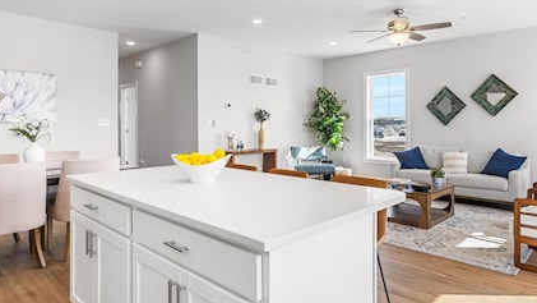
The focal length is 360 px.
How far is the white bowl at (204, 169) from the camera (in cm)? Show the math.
Endpoints: (172, 156), (230, 156)
Real span ≈ 31.6 cm
Apparent span = 230 - 172 = 58 px
Distance from the camera = focal length * real span / apparent span = 360 * 31.6 / 58 = 196.1 cm
